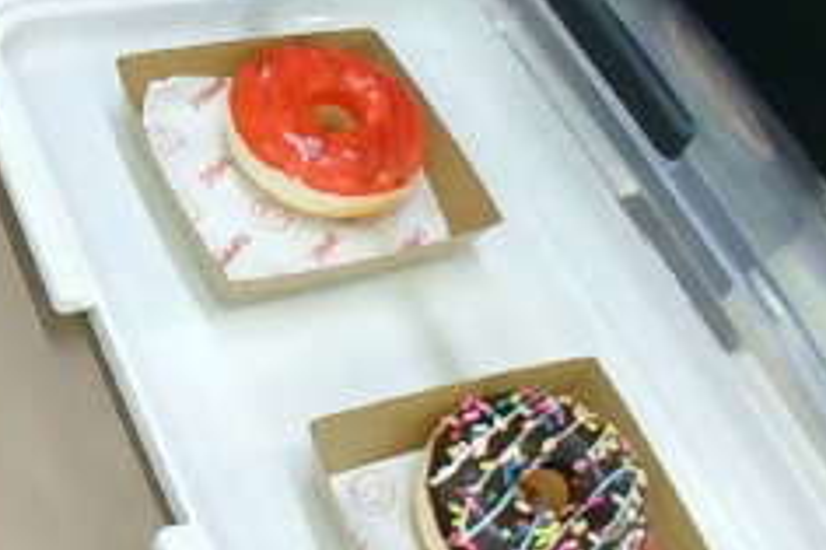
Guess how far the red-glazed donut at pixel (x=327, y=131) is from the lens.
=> 57.0 cm
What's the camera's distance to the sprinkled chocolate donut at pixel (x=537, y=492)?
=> 47.4 cm
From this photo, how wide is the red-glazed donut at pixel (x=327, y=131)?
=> 9.0 cm
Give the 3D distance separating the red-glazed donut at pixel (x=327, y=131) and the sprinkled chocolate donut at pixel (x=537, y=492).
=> 19.3 cm
